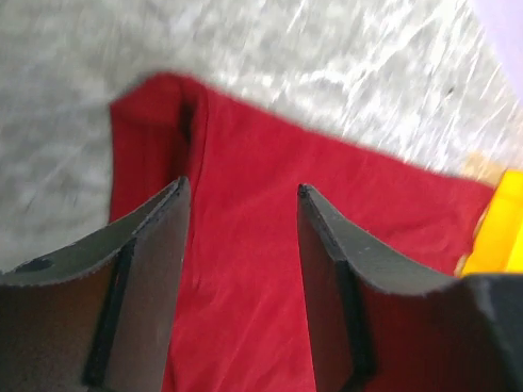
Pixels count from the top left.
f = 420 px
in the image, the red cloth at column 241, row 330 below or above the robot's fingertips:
below
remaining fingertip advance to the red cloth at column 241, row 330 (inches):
0.3
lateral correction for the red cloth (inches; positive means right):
-0.3
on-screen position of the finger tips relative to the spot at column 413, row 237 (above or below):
above
